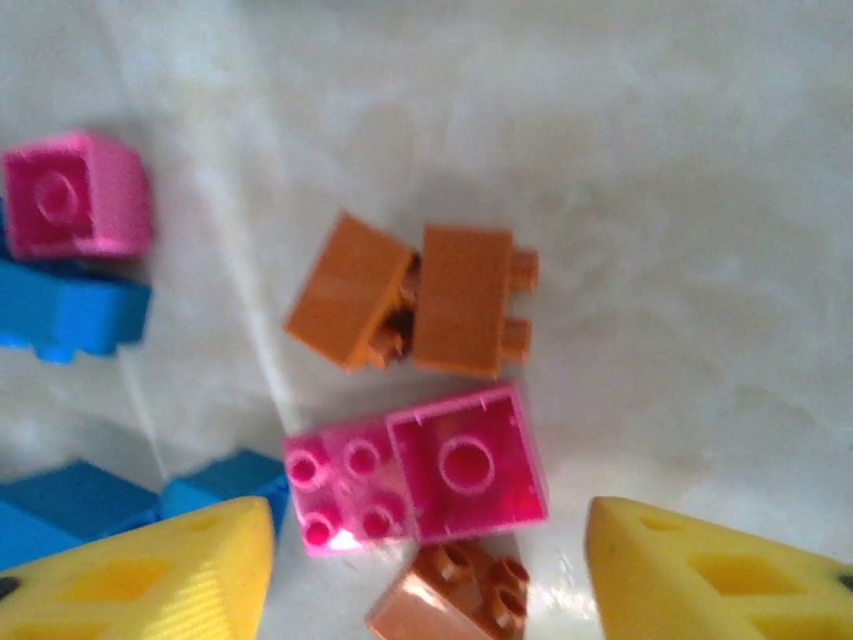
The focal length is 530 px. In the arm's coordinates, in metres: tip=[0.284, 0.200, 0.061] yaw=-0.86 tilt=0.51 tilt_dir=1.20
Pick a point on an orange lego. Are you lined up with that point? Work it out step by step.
Orange lego: at (457, 594)
Going straight down, the gripper lands at: (463, 474)
Offset right in the image ≈ 0.000 m
Offset up in the image ≈ -0.025 m
Image right, in the arm's axes = (cos(yaw), sin(yaw)) = (cos(-0.86), sin(-0.86)) = (0.652, -0.758)
Image up, in the arm's axes = (-sin(yaw), cos(yaw)) = (0.758, 0.652)
Move = offset right × image right + offset up × image up = 0.000 × (0.652, -0.758) + (-0.025) × (0.758, 0.652) = (-0.019, -0.016) m
Goal = tip + move = (0.284, 0.200) + (-0.019, -0.016) = (0.265, 0.184) m
Distance to move = √((-0.019)² + (-0.016)²) = 0.025 m
Lined up (within 0.02 m)? 0.025 ≥ 0.02, so no
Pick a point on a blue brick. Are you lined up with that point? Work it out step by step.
Blue brick: at (72, 506)
Going straight down, the gripper lands at: (463, 474)
Offset right in the image ≈ -0.114 m
Offset up in the image ≈ -0.016 m
Image right, in the arm's axes = (cos(yaw), sin(yaw)) = (cos(-0.86), sin(-0.86)) = (0.652, -0.758)
Image up, in the arm's axes = (-sin(yaw), cos(yaw)) = (0.758, 0.652)
Move = offset right × image right + offset up × image up = -0.114 × (0.652, -0.758) + (-0.016) × (0.758, 0.652) = (-0.086, 0.076) m
Goal = tip + move = (0.284, 0.200) + (-0.086, 0.076) = (0.198, 0.276) m
Distance to move = √((-0.086)² + 0.076²) = 0.115 m
Lined up (within 0.02 m)? 0.115 ≥ 0.02, so no
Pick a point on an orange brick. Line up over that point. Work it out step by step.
Orange brick: at (348, 312)
Going straight down, the gripper lands at: (463, 474)
Offset right in the image ≈ -0.023 m
Offset up in the image ≈ 0.039 m
Image right, in the arm's axes = (cos(yaw), sin(yaw)) = (cos(-0.86), sin(-0.86)) = (0.652, -0.758)
Image up, in the arm's axes = (-sin(yaw), cos(yaw)) = (0.758, 0.652)
Move = offset right × image right + offset up × image up = -0.023 × (0.652, -0.758) + 0.039 × (0.758, 0.652) = (0.015, 0.043) m
Goal = tip + move = (0.284, 0.200) + (0.015, 0.043) = (0.299, 0.243) m
Distance to move = √(0.015² + 0.043²) = 0.046 m
Lined up to begin with (within 0.02 m)? 0.046 ≥ 0.02, so no
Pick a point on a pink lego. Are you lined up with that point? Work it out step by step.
Pink lego: at (77, 203)
Going straight down, the gripper lands at: (463, 474)
Offset right in the image ≈ -0.110 m
Offset up in the image ≈ 0.071 m
Image right, in the arm's axes = (cos(yaw), sin(yaw)) = (cos(-0.86), sin(-0.86)) = (0.652, -0.758)
Image up, in the arm's axes = (-sin(yaw), cos(yaw)) = (0.758, 0.652)
Move = offset right × image right + offset up × image up = -0.110 × (0.652, -0.758) + 0.071 × (0.758, 0.652) = (-0.018, 0.130) m
Goal = tip + move = (0.284, 0.200) + (-0.018, 0.130) = (0.266, 0.330) m
Distance to move = √((-0.018)² + 0.130²) = 0.131 m
Lined up (within 0.02 m)? 0.131 ≥ 0.02, so no
